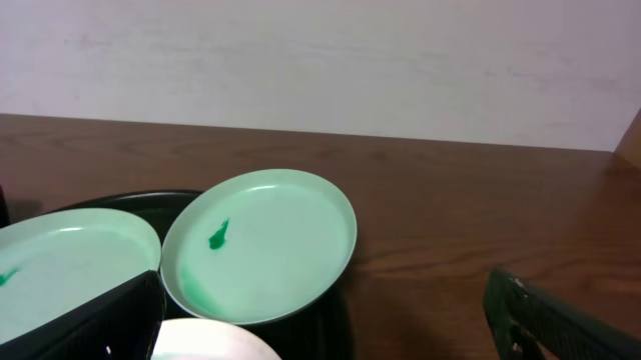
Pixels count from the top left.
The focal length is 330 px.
Prompt: tcp to the plate at [258, 244] along the approach axis, how far
Report lengths in cm.
Response: 19.2cm

Prompt: In which direction and by how much should the end effector translate sideways to align with the plate at [258, 244]? Report lengths in cm.
Response: 5.9cm left

